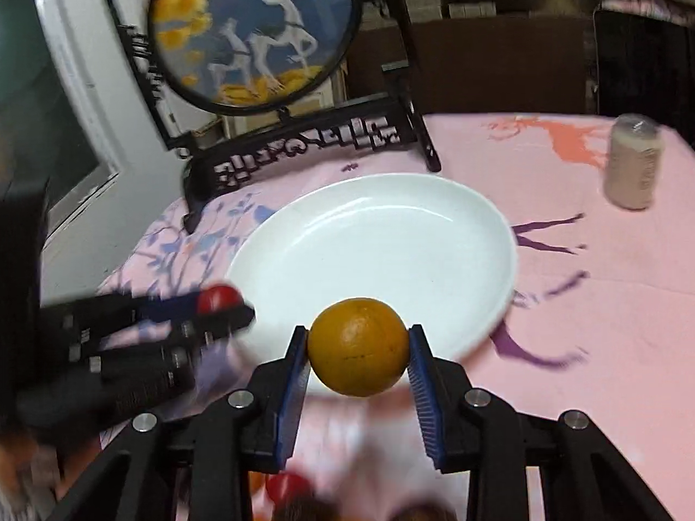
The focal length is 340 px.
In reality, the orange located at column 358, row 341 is 0.034 meters wide.
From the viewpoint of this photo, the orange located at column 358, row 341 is 0.104 meters away.
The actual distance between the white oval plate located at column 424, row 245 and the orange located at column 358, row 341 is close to 0.215 meters.
